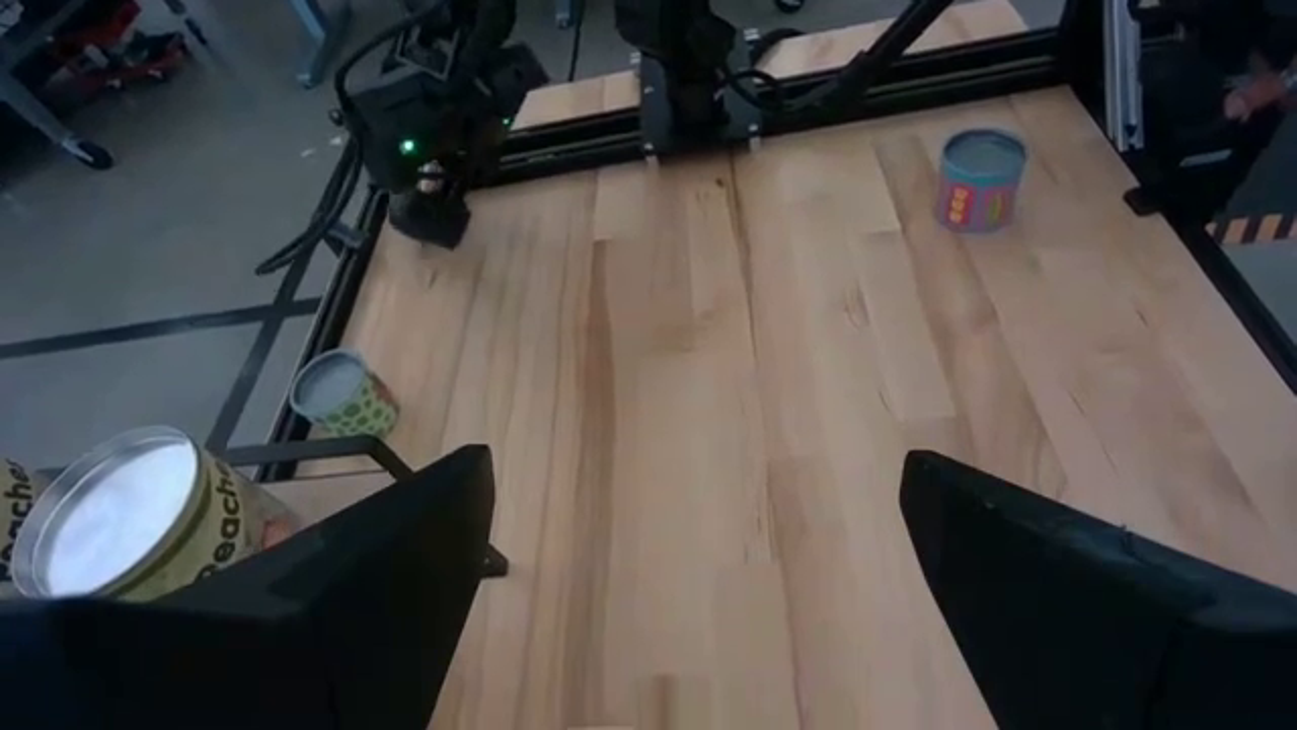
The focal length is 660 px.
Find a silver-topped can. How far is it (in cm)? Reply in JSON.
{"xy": [150, 516], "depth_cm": 22.8}
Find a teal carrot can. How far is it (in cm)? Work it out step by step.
Location: (339, 396)
Edges: (308, 364), (381, 437)
Apparent size = sqrt((381 - 308)^2 + (437 - 364)^2) = 103 px
Actual size ≈ 8.4 cm
Distance from the camera = focal length * actual size / apparent size = 660 * 8.4 / 103 = 53.8 cm
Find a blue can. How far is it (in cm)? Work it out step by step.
Location: (983, 153)
Edges: (977, 231), (986, 130)
Apparent size = sqrt((986 - 977)^2 + (231 - 130)^2) = 101 px
Actual size ≈ 8.2 cm
Distance from the camera = focal length * actual size / apparent size = 660 * 8.2 / 101 = 53.6 cm
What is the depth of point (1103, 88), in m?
0.60
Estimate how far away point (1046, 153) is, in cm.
59.1
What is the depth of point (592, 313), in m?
0.58
